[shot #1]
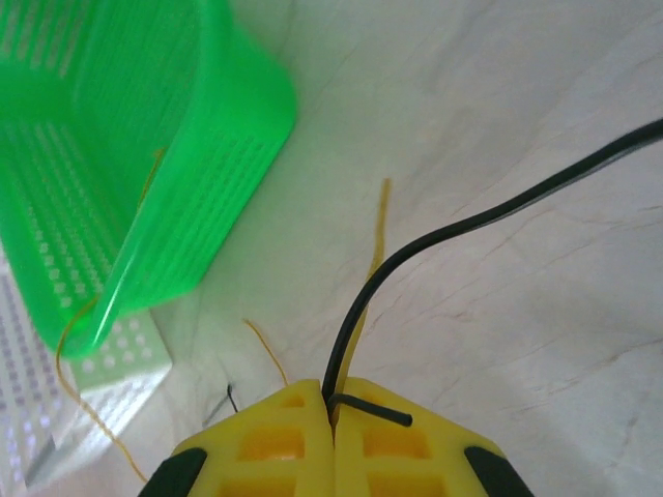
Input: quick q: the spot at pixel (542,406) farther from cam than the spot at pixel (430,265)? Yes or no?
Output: no
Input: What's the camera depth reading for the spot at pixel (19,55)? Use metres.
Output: 0.411
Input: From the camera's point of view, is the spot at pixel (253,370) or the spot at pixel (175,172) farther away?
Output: spot at pixel (253,370)
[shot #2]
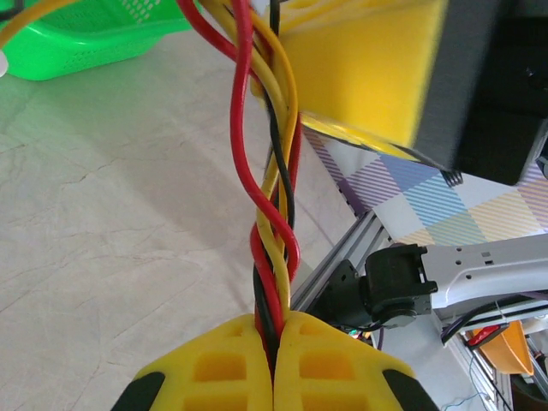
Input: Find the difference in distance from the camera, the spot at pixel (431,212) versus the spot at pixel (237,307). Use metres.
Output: 0.312
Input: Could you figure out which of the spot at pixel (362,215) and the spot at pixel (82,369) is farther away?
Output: spot at pixel (362,215)
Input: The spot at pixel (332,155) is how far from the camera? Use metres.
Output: 0.747
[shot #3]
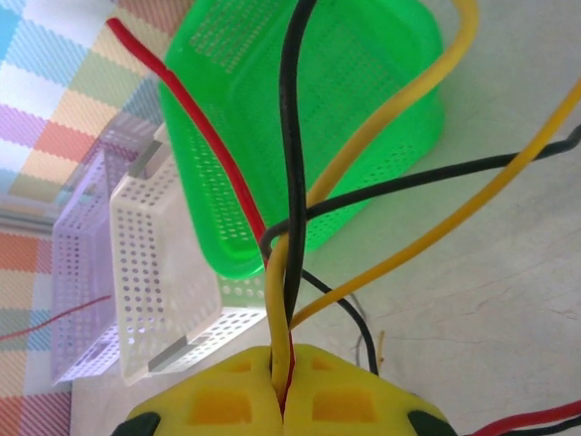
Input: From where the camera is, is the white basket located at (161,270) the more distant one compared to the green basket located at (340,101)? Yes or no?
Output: yes
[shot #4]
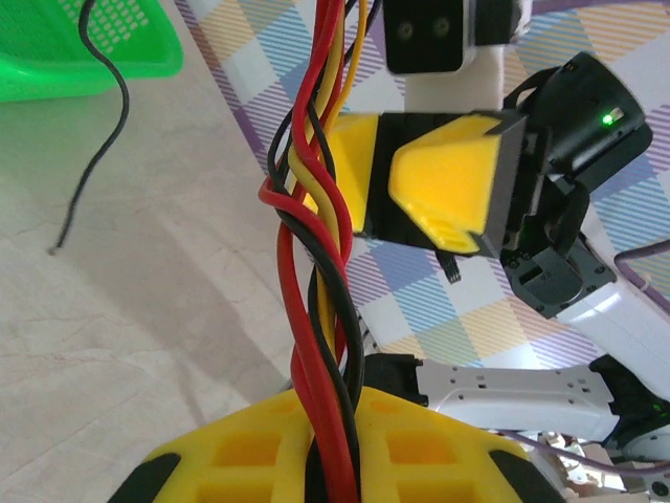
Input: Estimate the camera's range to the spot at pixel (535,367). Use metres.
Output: 0.714
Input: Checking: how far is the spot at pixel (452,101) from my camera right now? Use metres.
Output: 0.202
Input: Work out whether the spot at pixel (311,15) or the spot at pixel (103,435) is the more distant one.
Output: spot at pixel (311,15)
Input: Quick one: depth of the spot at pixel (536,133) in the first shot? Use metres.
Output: 0.185
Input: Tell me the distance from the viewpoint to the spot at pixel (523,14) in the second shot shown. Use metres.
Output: 0.106
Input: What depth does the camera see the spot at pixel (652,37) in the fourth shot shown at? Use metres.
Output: 0.556
